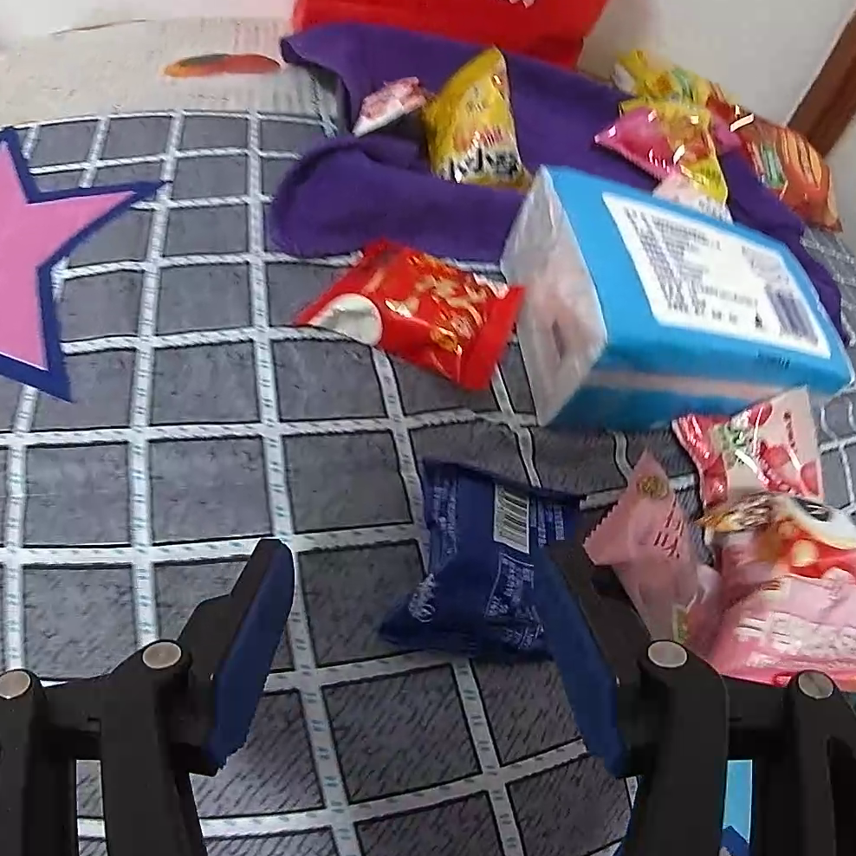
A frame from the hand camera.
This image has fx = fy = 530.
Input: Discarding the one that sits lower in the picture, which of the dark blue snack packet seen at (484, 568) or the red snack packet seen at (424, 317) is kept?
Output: the red snack packet
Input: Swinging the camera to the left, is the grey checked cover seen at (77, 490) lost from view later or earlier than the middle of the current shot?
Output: later
